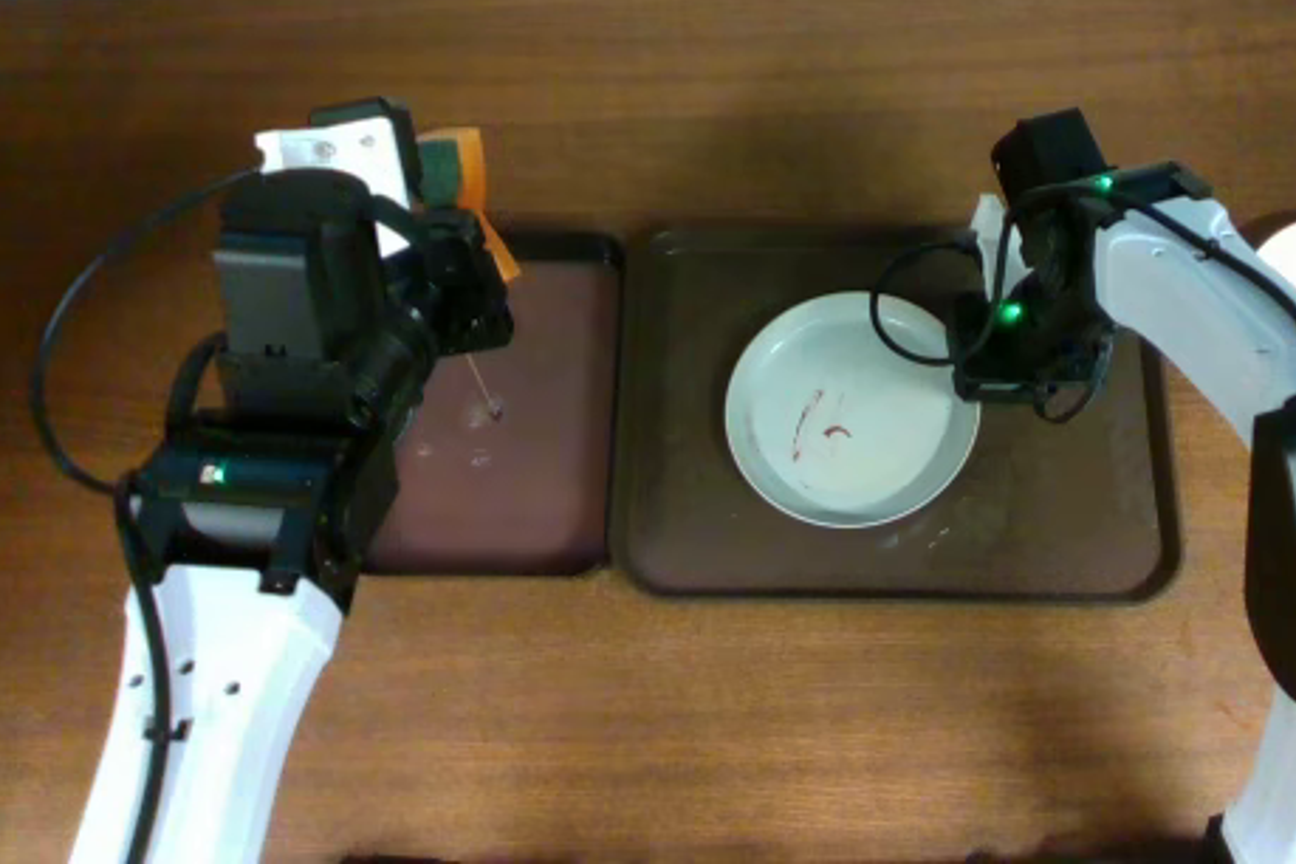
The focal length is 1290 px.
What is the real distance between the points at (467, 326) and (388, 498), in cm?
13.5
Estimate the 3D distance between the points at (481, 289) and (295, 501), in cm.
18.0
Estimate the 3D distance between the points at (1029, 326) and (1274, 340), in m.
0.250
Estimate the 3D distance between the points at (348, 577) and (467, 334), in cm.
16.8
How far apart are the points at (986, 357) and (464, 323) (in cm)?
34.2
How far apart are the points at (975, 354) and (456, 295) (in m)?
0.342
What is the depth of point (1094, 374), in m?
0.843
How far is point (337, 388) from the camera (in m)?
0.515
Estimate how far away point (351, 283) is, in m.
0.520
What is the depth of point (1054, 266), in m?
0.685
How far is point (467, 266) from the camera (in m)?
0.625
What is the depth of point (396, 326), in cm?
58.6
